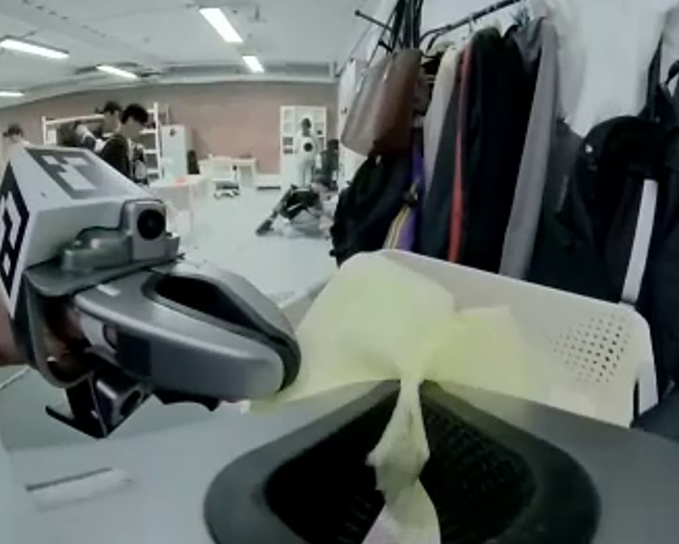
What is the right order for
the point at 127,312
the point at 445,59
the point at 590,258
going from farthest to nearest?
the point at 445,59 → the point at 590,258 → the point at 127,312

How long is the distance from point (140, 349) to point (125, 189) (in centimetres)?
11.1

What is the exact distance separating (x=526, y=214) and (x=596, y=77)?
1.081 feet

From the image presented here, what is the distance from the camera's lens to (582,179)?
395 mm

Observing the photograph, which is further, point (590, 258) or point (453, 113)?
point (453, 113)

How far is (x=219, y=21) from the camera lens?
8.862ft

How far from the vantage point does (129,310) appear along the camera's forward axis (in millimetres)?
134

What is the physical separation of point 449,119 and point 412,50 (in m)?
0.210

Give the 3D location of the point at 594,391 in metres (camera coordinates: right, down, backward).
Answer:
(0.308, 0.165, -0.308)

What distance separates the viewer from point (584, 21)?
0.416m

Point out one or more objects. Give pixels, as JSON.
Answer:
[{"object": "yellow towel", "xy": [408, 318]}]

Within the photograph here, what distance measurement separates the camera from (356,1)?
2.664 meters

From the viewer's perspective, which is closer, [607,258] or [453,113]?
[607,258]

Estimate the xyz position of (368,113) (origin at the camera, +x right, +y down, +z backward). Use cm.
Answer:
(6.9, -44.6, -81.4)

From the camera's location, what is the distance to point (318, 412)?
0.289 feet

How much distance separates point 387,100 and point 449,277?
1.832ft

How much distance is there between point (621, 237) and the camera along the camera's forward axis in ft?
1.272

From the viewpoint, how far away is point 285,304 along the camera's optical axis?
0.365 m
